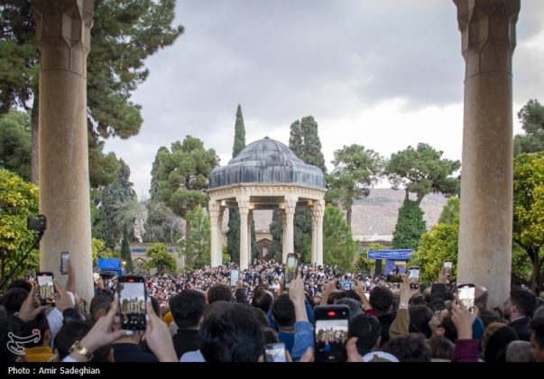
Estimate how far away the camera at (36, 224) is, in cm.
951.6
